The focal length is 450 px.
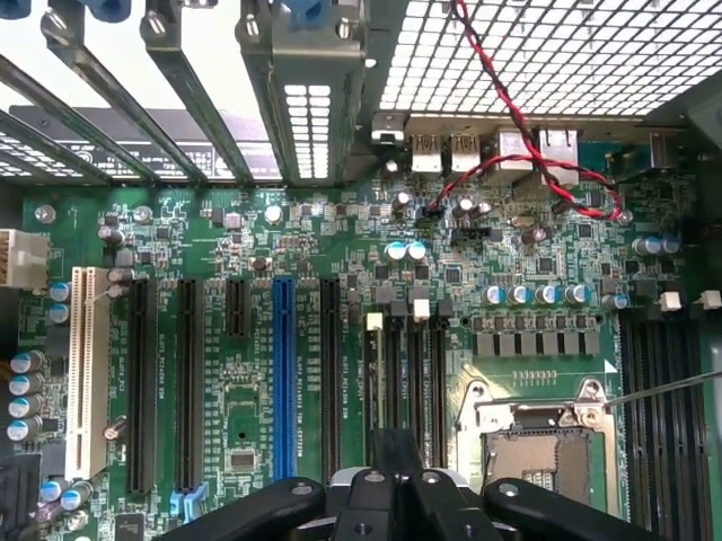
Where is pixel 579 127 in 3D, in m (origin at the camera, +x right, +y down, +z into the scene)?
(0.094, -0.064, 0.190)

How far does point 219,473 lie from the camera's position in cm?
19.4

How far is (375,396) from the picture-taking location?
0.202 m

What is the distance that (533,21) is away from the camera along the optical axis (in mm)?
120

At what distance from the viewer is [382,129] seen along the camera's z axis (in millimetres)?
185

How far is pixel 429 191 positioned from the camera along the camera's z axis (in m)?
0.211

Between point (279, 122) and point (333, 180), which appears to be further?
point (333, 180)

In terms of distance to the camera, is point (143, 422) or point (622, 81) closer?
point (622, 81)

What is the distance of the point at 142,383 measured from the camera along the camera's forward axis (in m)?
0.192

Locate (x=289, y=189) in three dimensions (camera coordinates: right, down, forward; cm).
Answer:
(-3.3, -4.0, 20.7)

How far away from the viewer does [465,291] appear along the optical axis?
0.688ft

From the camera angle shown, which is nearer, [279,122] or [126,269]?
[279,122]

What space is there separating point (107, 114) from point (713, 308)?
11.48 inches

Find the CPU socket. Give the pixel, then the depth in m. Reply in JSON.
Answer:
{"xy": [539, 451], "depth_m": 0.205}

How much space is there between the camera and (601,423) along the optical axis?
208mm

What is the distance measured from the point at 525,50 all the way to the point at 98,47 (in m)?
0.116

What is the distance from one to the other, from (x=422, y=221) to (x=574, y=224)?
0.076 metres

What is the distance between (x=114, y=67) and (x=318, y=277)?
0.118 metres
